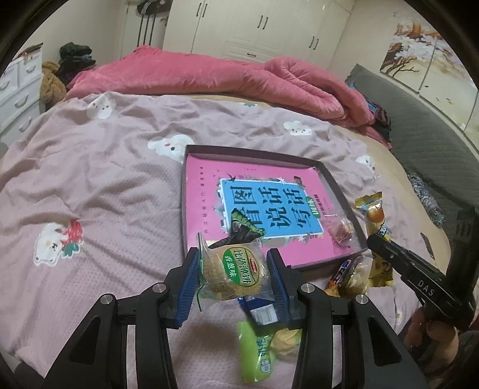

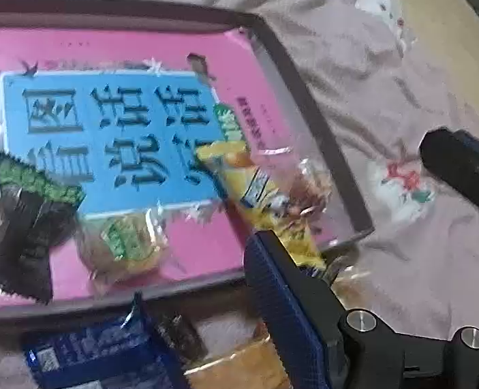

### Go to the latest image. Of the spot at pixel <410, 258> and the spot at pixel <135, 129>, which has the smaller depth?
The spot at pixel <135, 129>.

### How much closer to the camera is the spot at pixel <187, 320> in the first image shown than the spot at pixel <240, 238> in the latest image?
4.7 inches.

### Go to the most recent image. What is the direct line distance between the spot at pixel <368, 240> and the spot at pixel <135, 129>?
Approximately 8.0 inches.

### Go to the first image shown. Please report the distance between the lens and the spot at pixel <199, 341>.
Approximately 6.0 inches.

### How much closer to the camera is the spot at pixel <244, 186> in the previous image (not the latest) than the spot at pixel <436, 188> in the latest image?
4.7 inches.

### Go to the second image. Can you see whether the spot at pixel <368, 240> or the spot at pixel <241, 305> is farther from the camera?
The spot at pixel <368, 240>.

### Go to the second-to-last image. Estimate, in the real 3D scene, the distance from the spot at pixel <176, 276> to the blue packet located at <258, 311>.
Approximately 5.2 inches.

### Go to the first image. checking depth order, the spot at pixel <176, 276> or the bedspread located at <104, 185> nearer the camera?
The spot at pixel <176, 276>.

